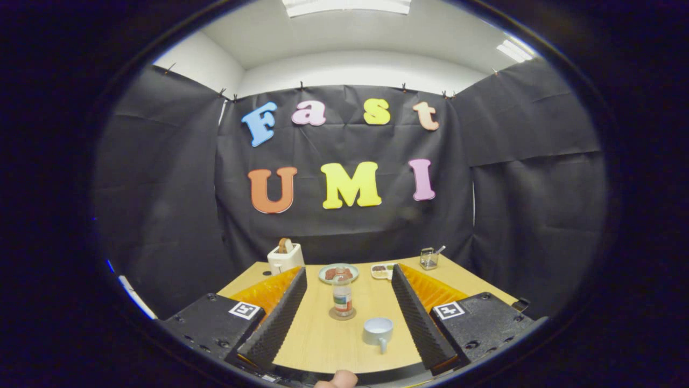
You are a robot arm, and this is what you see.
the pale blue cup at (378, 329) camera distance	31.9 centimeters
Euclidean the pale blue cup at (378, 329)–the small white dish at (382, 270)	47.6 centimeters
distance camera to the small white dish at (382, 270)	78.5 centimeters
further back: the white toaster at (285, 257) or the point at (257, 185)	the point at (257, 185)
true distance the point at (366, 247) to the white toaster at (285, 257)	49.7 centimeters
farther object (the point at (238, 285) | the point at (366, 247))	the point at (366, 247)
